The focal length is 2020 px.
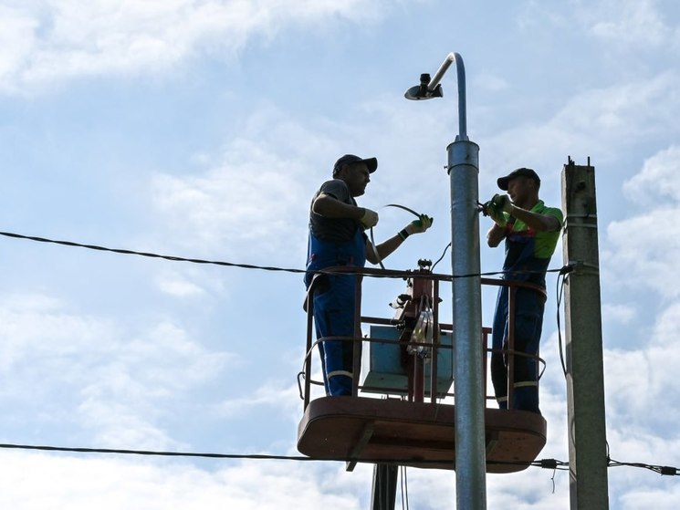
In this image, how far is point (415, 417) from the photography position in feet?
49.3

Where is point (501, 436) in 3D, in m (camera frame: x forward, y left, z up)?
(15.54, -1.24, -1.40)

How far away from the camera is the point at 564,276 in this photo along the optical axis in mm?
14445

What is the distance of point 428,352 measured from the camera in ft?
51.6

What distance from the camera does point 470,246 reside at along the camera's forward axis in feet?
45.5

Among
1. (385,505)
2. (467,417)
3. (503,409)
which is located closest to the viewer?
(467,417)

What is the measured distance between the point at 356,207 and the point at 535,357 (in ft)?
6.01

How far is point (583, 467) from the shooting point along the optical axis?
1353 cm

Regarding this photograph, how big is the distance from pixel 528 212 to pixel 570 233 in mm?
1080

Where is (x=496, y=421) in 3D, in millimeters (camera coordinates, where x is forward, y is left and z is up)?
(15247, -1179, -1255)

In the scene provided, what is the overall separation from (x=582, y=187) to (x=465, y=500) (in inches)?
122

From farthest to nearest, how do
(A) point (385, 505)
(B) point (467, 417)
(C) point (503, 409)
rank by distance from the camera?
(A) point (385, 505), (C) point (503, 409), (B) point (467, 417)

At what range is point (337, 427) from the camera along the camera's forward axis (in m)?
15.3

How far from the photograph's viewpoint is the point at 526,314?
52.3 ft

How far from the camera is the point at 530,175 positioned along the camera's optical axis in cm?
1694

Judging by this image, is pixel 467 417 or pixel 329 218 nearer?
pixel 467 417

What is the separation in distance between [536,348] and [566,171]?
1781mm

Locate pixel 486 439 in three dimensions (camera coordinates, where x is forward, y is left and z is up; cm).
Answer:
(1554, -113, -142)

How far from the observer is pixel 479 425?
13051 mm

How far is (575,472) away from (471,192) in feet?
6.79

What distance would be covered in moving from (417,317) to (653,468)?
7.40 feet

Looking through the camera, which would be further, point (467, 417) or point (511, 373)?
point (511, 373)
